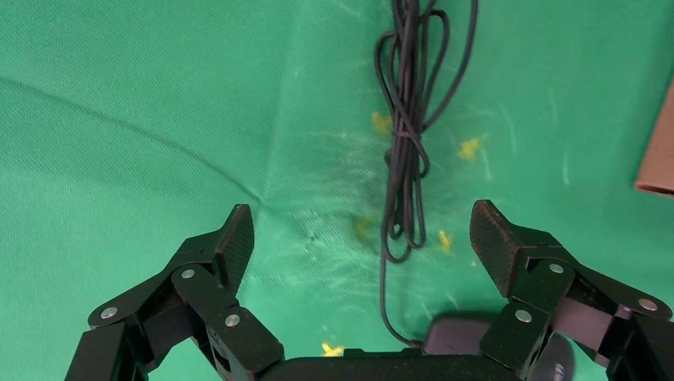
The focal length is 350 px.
I'd like the distance from the camera to the surface at (393, 17).
Answer: Around 7.0 in
Which of the surface at (39, 313) and the surface at (36, 52) is at the front, depth-wise?
Answer: The surface at (36, 52)
How far does the camera sit from the surface at (297, 280)?
Answer: Around 8.0 in
Estimate the camera's range to the surface at (270, 155).
Answer: Around 7.2 in
The surface at (551, 138) — depth?
Answer: Around 8.4 in
